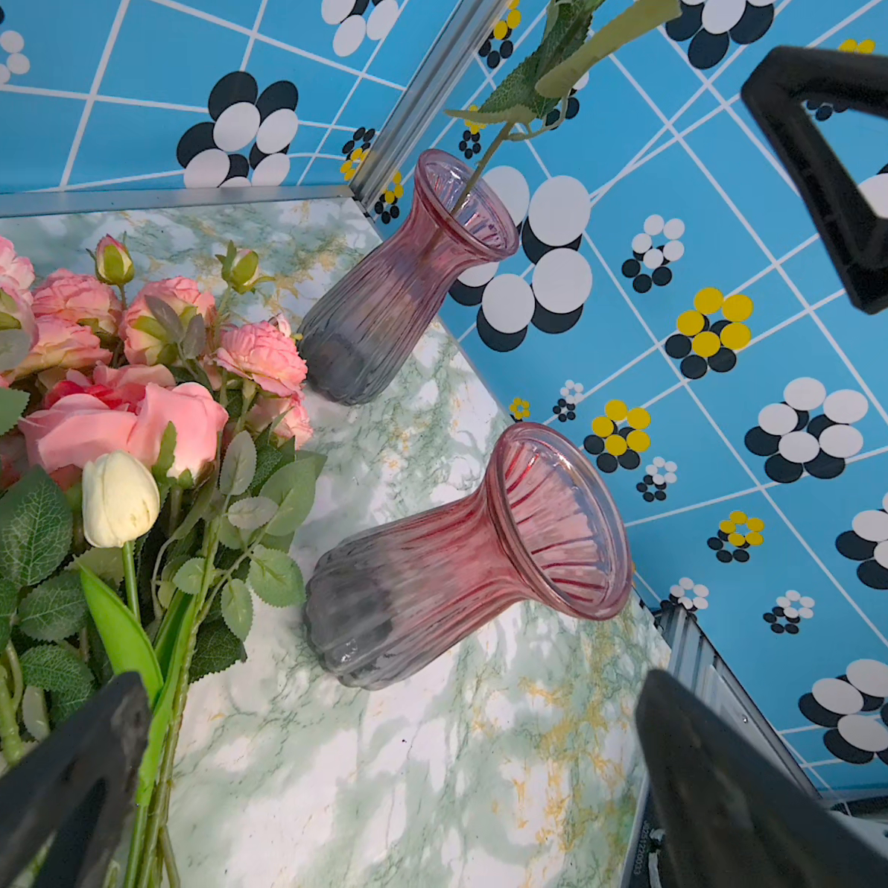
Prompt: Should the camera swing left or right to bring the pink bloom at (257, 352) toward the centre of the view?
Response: left

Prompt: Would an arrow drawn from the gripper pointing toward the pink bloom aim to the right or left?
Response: left

